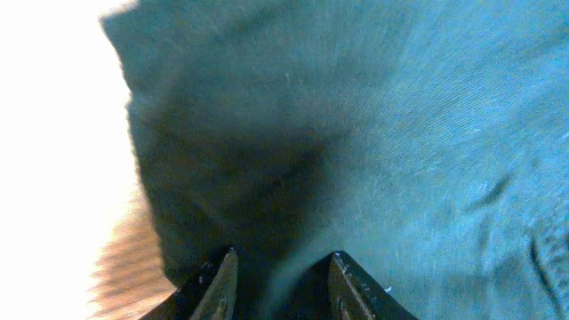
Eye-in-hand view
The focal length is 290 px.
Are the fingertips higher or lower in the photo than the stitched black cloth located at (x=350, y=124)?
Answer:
In the photo, the fingertips appear lower than the stitched black cloth located at (x=350, y=124).
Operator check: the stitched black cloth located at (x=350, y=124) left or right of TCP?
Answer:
Going by the photo, right.
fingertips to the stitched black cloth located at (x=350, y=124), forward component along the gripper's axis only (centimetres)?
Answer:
Roughly 3.2 centimetres ahead of the tips.
